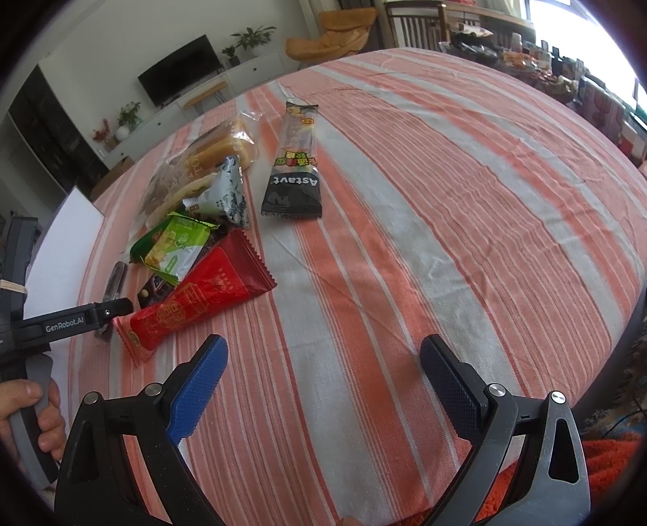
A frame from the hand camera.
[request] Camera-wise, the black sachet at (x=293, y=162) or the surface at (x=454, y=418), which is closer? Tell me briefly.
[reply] Going with the surface at (x=454, y=418).
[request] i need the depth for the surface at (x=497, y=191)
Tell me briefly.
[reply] Somewhere near 146 millimeters.
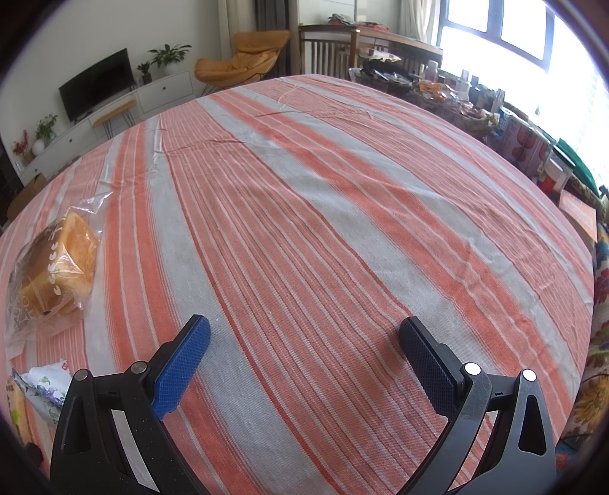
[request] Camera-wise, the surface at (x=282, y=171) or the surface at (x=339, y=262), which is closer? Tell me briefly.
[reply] Going with the surface at (x=339, y=262).
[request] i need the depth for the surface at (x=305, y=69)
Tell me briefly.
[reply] Somewhere near 1725 millimeters.
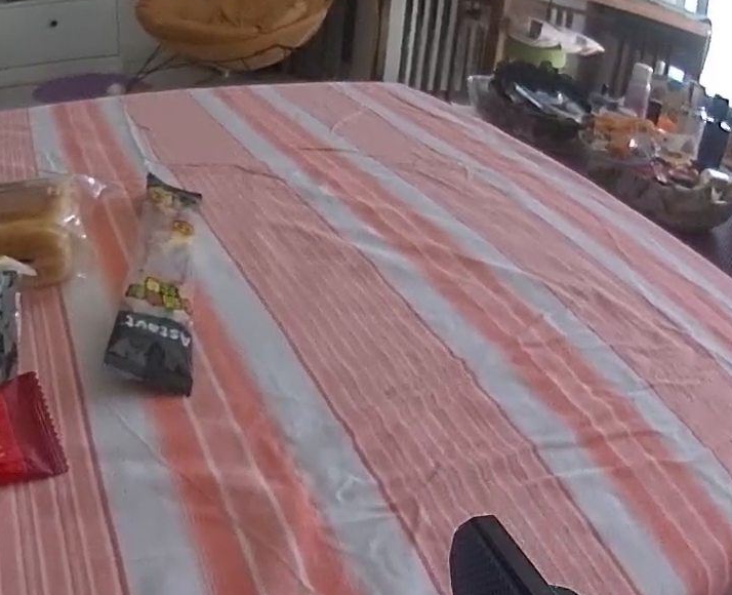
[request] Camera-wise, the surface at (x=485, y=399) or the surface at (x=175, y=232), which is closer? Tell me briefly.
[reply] Going with the surface at (x=485, y=399).
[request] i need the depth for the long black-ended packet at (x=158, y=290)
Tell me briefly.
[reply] Somewhere near 319 millimeters.
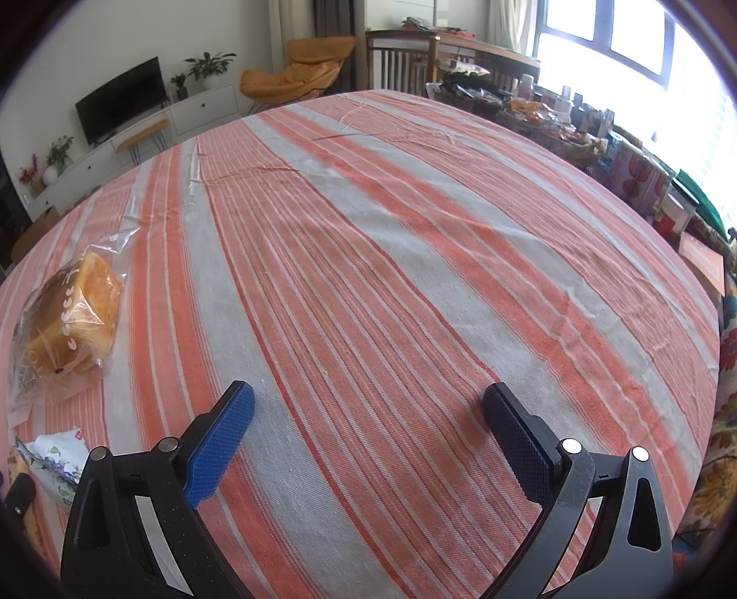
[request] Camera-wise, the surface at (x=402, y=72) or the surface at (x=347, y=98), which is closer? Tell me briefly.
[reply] Going with the surface at (x=347, y=98).
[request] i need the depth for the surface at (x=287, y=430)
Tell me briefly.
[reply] Somewhere near 105 millimeters.
